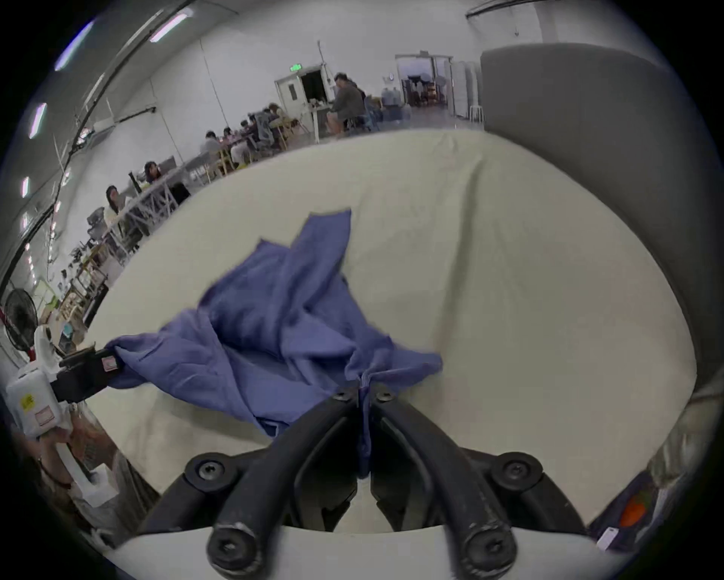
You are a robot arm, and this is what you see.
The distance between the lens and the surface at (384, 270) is 0.275 m.
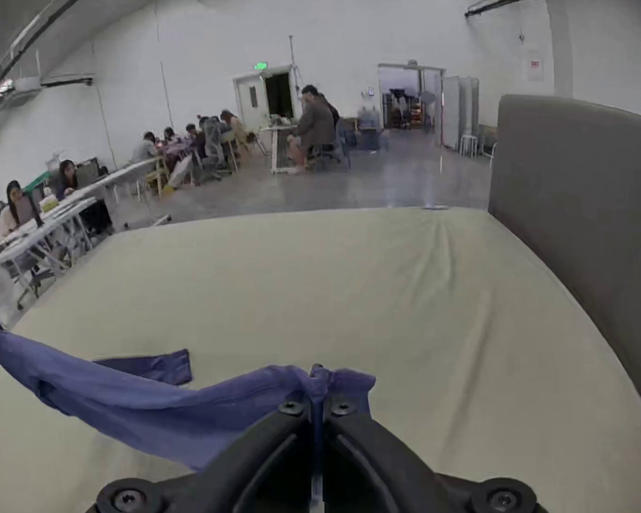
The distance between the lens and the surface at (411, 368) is 0.423 m.
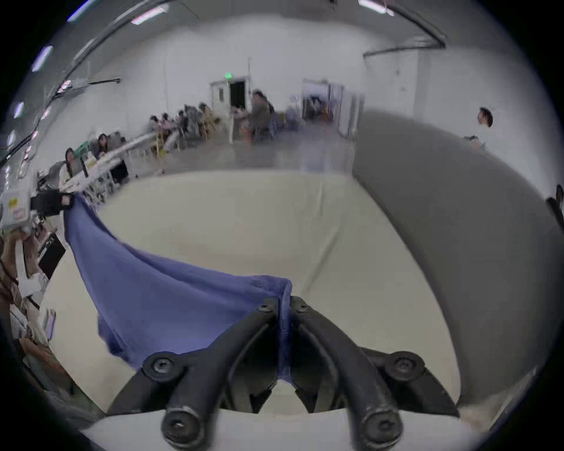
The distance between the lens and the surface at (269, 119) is 3.328 m.
